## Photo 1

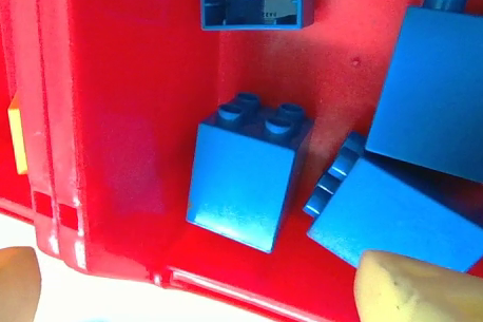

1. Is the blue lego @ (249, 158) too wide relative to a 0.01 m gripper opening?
Yes.
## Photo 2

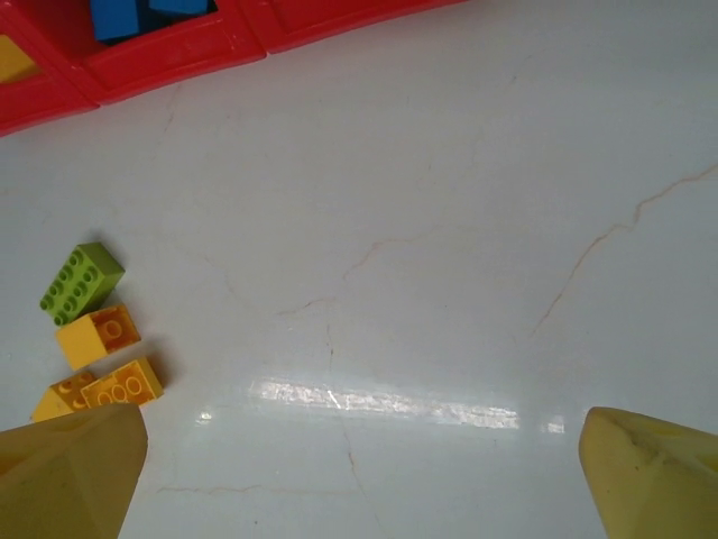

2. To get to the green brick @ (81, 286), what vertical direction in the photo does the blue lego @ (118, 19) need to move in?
down
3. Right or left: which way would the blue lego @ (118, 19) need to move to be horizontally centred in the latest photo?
right
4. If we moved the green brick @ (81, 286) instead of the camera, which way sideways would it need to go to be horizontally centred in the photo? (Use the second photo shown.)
right
